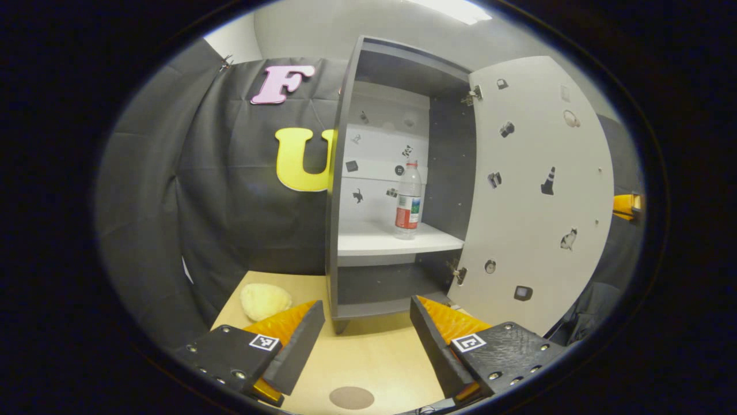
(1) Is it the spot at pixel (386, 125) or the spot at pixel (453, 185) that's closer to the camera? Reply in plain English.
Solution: Of the spot at pixel (386, 125) and the spot at pixel (453, 185), the one in front from the camera's view is the spot at pixel (453, 185).
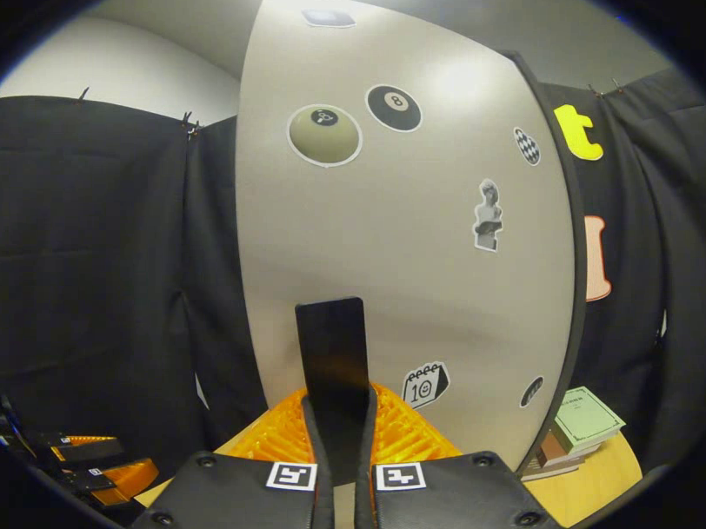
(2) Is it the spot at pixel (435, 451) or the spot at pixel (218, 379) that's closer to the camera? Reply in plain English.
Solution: Of the spot at pixel (435, 451) and the spot at pixel (218, 379), the one in front from the camera's view is the spot at pixel (435, 451).
